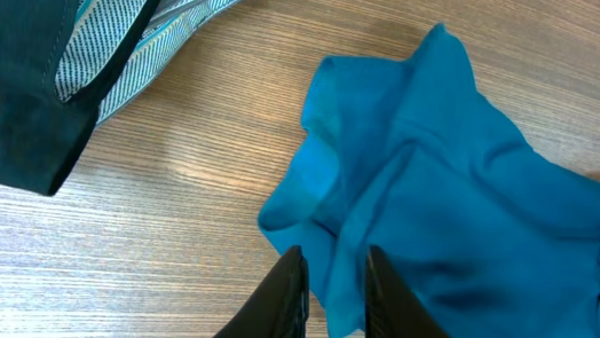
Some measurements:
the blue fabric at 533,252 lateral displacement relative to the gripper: Right 7 inches.
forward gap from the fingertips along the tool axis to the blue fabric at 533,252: 7 inches.
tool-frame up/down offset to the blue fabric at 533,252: Down 6 inches.
